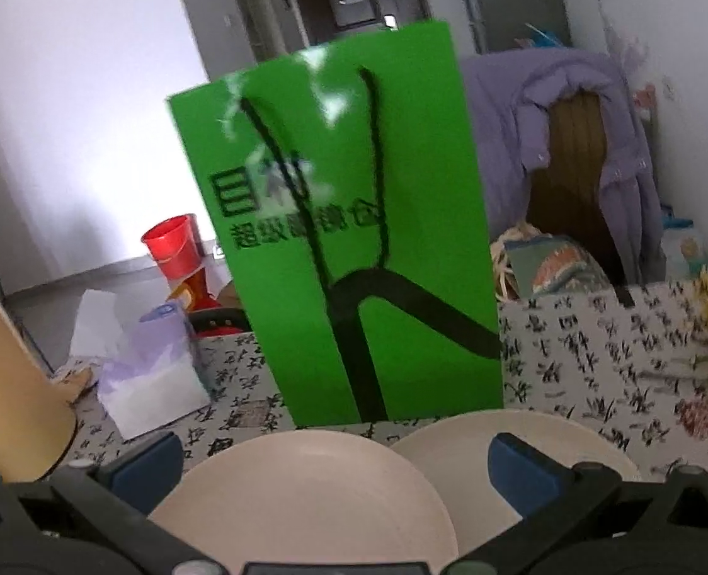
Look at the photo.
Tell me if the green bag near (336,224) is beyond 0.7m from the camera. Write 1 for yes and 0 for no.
0
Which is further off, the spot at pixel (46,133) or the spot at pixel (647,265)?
The spot at pixel (46,133)
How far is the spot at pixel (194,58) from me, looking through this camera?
2.34m
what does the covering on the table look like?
it's a pale tablecloth printed with dark characters.
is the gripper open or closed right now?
the gripper is open, with its two fingers spread apart.
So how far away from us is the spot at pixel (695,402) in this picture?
0.30m
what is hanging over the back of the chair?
a light purple jacket is draped over the chair.
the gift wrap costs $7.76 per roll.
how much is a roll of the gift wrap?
a roll of the gift wrap is $7.76.
